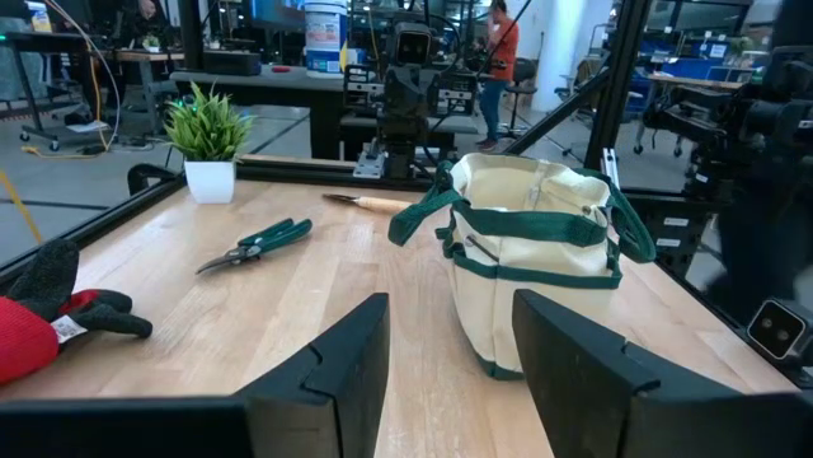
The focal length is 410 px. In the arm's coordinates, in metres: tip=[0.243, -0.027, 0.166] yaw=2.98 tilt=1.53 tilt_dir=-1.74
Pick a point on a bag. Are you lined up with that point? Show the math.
Bag: at (526, 241)
Spot straight below the gripper: below the picture
Error right in the picture ~ 0.075 m
Error up in the picture ~ 0.166 m
Picture right, in the arm's axes = (cos(yaw), sin(yaw)) = (cos(2.98), sin(2.98)) = (-0.987, 0.161)
Picture up, in the arm's axes = (-sin(yaw), cos(yaw)) = (-0.161, -0.987)
Move = error right * picture right + error up * picture up = 0.075 * (-0.987, 0.161) + 0.166 * (-0.161, -0.987) = (-0.101, -0.152) m
Goal = tip + move = (0.243, -0.027) + (-0.101, -0.152) = (0.142, -0.179) m
Length of the move = sqrt((-0.101)**2 + (-0.152)**2) = 0.182 m
Lined up (within 0.02 m)? 0.182 >= 0.02, so no
